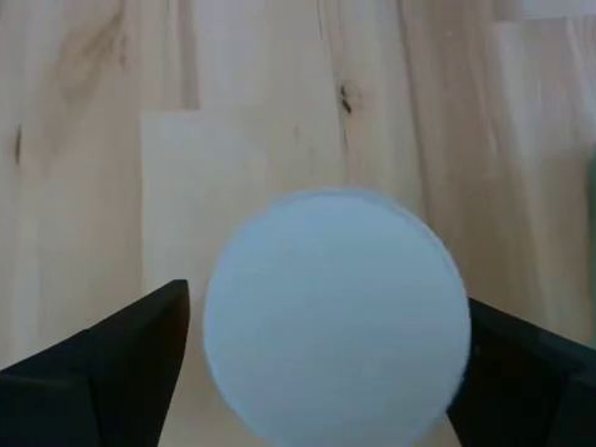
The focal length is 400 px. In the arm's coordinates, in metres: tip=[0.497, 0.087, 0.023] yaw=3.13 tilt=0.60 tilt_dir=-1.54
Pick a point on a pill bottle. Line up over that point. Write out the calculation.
Pill bottle: at (335, 316)
Spot straight below the gripper: (303, 298)
Error right in the image ≈ 0.002 m
Error up in the image ≈ -0.006 m
Image right, in the arm's axes = (cos(yaw), sin(yaw)) = (cos(3.13), sin(3.13)) = (-1.000, 0.012)
Image up, in the arm's axes = (-sin(yaw), cos(yaw)) = (-0.012, -1.000)
Move = error right × image right + error up × image up = 0.002 × (-1.000, 0.012) + (-0.006) × (-0.012, -1.000) = (-0.002, 0.006) m
Goal = tip + move = (0.497, 0.087) + (-0.002, 0.006) = (0.495, 0.093) m
Length of the move = √((-0.002)² + 0.006²) = 0.006 m
Lined up before the move (within 0.02 m)? 0.006 < 0.02, so yes
